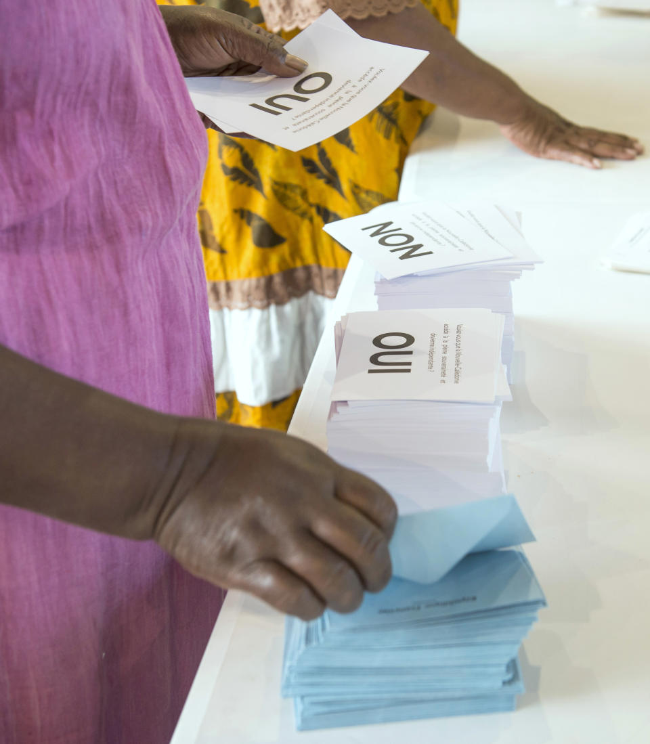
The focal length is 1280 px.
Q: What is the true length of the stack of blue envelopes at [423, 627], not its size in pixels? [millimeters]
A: 170 mm.
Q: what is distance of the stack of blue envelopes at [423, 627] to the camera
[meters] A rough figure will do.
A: 0.72 m.
